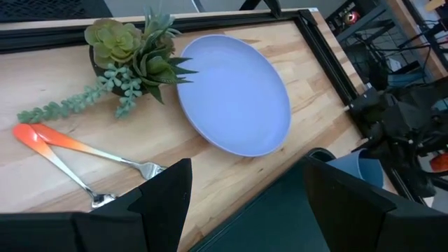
Input: If the gripper's shell got scuffed by the spoon at <70, 173>, which side, right or left in the camera's view, would the scuff most likely be on? Return JSON.
Output: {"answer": "left"}
Input: Pushing the spoon at <70, 173> rightward: does that bring it nearer the image centre? Return JSON.
Output: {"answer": "yes"}
Input: Would someone who claims the fork at <112, 157> lies right of the image centre be mistaken? Return JSON.
Output: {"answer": "yes"}
